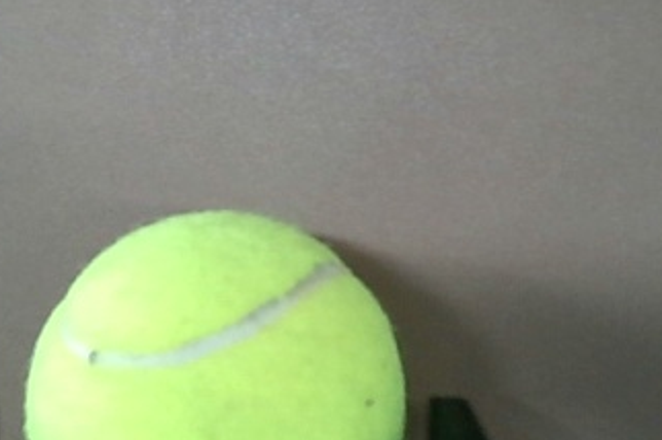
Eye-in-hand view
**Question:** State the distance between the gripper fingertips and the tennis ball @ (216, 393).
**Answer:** 4.4 centimetres.

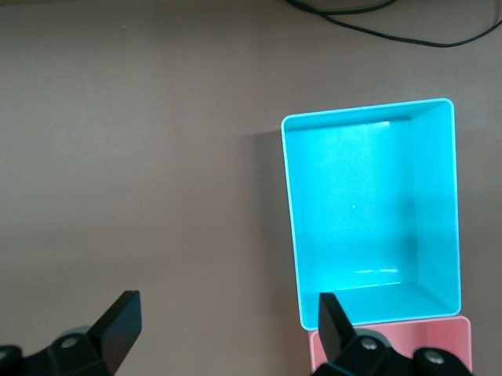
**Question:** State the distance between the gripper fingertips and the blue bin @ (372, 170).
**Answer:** 43.3 centimetres.

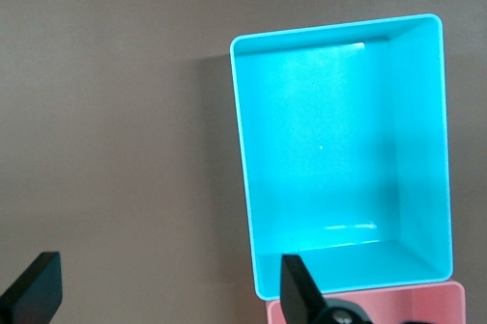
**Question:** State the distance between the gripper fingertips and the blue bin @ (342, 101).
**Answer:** 43.2 centimetres.

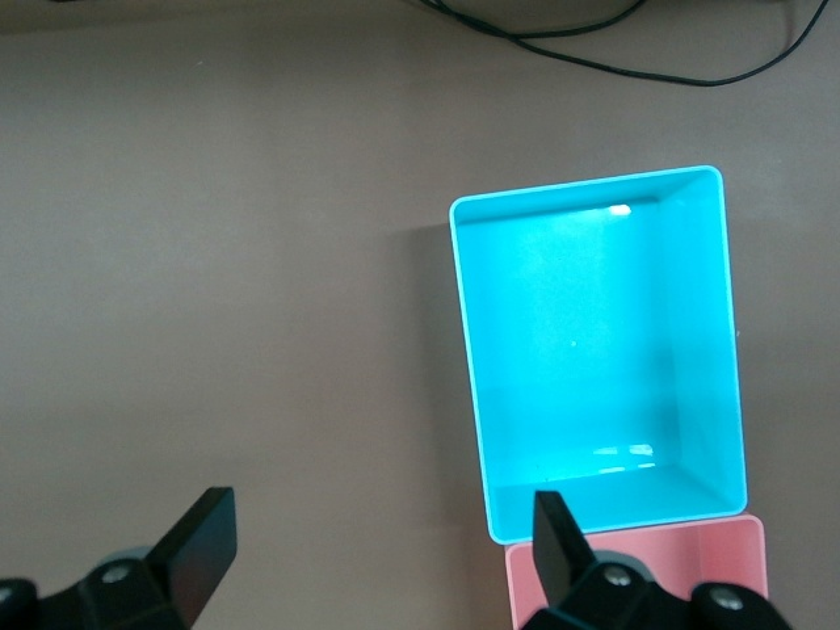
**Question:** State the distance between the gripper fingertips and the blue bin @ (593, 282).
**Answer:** 44.1 centimetres.

